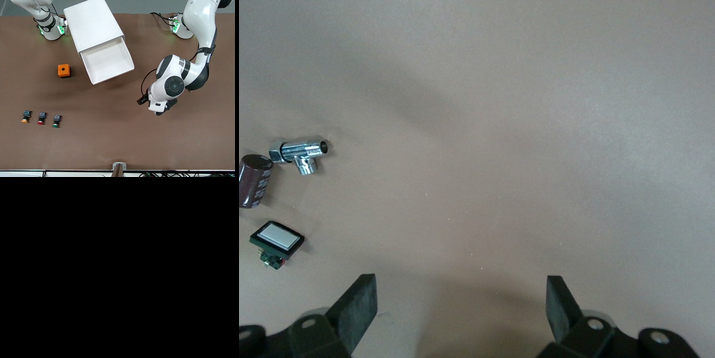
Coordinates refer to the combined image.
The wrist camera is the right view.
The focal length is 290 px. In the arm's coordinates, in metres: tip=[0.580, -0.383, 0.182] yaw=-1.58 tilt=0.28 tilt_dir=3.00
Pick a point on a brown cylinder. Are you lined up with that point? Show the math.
Brown cylinder: pixel (254, 181)
Where the gripper would land: (476, 178)
Offset right in the image ≈ -0.255 m
Offset up in the image ≈ 0.005 m
Image right, in the arm's axes = (cos(yaw), sin(yaw)) = (cos(-1.58), sin(-1.58)) = (-0.009, -1.000)
Image up, in the arm's axes = (-sin(yaw), cos(yaw)) = (1.000, -0.009)
Move = offset right × image right + offset up × image up = -0.255 × (-0.009, -1.000) + 0.005 × (1.000, -0.009) = (0.007, 0.255) m
Goal = tip + move = (0.580, -0.383) + (0.007, 0.255) = (0.587, -0.128) m
Length of the move = √(0.007² + 0.255²) = 0.255 m
Lined up (within 0.02 m)? 0.255 ≥ 0.02, so no
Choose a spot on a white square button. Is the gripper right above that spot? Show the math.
White square button: pixel (276, 241)
Where the gripper would land: (476, 178)
Offset right in the image ≈ -0.251 m
Offset up in the image ≈ -0.075 m
Image right, in the arm's axes = (cos(yaw), sin(yaw)) = (cos(-1.58), sin(-1.58)) = (-0.009, -1.000)
Image up, in the arm's axes = (-sin(yaw), cos(yaw)) = (1.000, -0.009)
Move = offset right × image right + offset up × image up = -0.251 × (-0.009, -1.000) + (-0.075) × (1.000, -0.009) = (-0.073, 0.252) m
Goal = tip + move = (0.580, -0.383) + (-0.073, 0.252) = (0.507, -0.131) m
Length of the move = √((-0.073)² + 0.252²) = 0.262 m
Lined up (within 0.02 m)? 0.262 ≥ 0.02, so no
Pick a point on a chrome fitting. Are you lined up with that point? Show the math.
Chrome fitting: pixel (301, 154)
Where the gripper would land: (476, 178)
Offset right in the image ≈ -0.193 m
Offset up in the image ≈ 0.036 m
Image right, in the arm's axes = (cos(yaw), sin(yaw)) = (cos(-1.58), sin(-1.58)) = (-0.009, -1.000)
Image up, in the arm's axes = (-sin(yaw), cos(yaw)) = (1.000, -0.009)
Move = offset right × image right + offset up × image up = -0.193 × (-0.009, -1.000) + 0.036 × (1.000, -0.009) = (0.038, 0.193) m
Goal = tip + move = (0.580, -0.383) + (0.038, 0.193) = (0.618, -0.190) m
Length of the move = √(0.038² + 0.193²) = 0.197 m
Lined up (within 0.02 m)? 0.197 ≥ 0.02, so no
